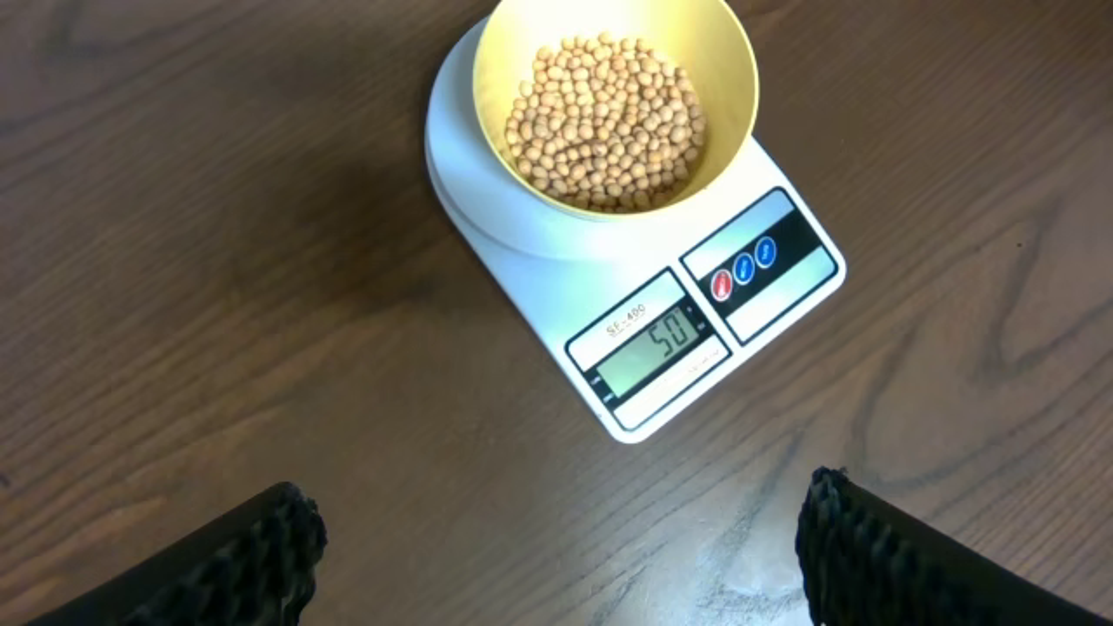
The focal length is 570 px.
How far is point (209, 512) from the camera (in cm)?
28.6
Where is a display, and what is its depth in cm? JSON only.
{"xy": [658, 345], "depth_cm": 28.2}
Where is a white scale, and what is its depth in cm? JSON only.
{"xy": [654, 296], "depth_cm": 28.3}
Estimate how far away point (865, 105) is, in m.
0.32
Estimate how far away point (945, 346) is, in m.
0.30
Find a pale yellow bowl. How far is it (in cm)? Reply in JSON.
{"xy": [689, 28], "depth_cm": 25.7}
